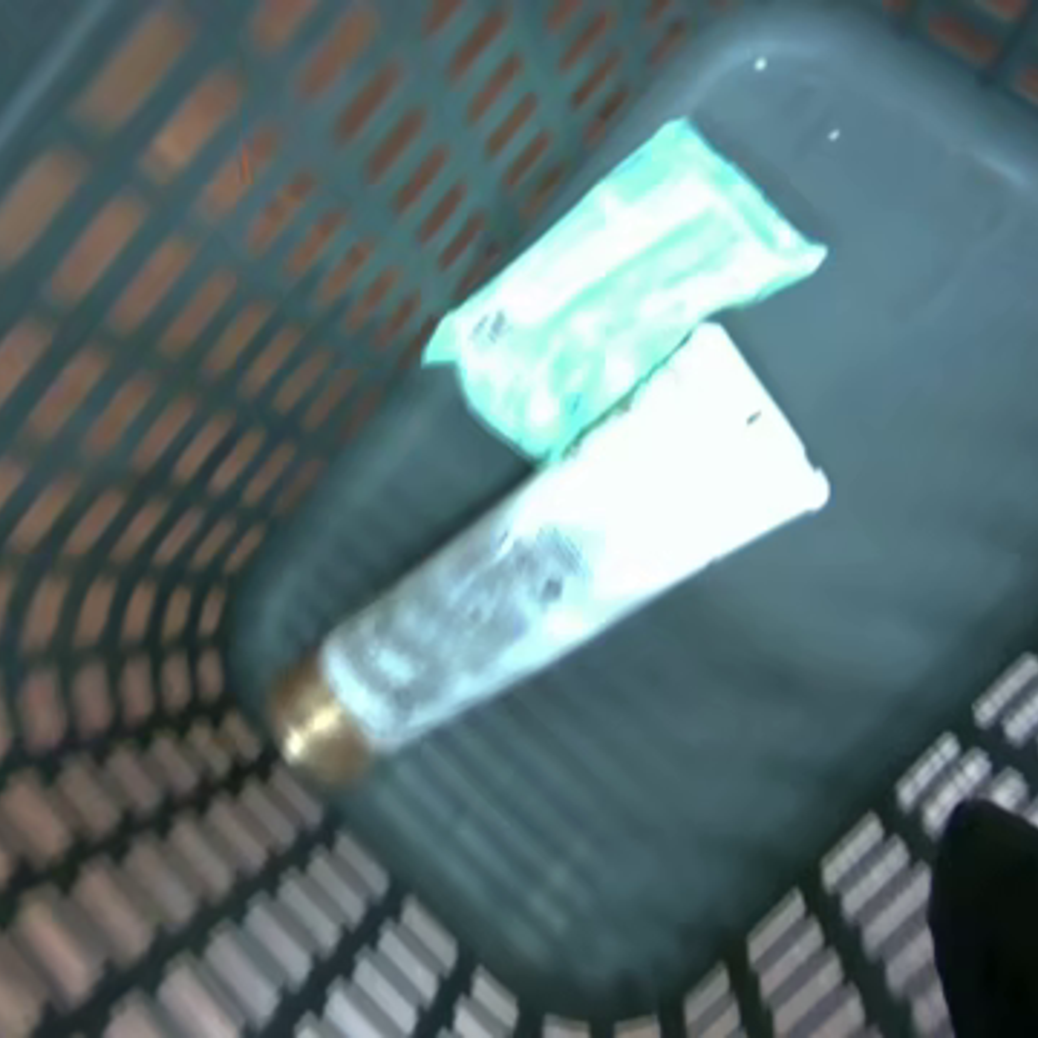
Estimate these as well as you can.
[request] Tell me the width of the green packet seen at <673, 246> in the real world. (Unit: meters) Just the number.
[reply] 0.065
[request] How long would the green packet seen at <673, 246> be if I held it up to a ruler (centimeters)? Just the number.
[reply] 12.8
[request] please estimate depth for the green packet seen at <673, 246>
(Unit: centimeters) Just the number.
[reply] 33.5
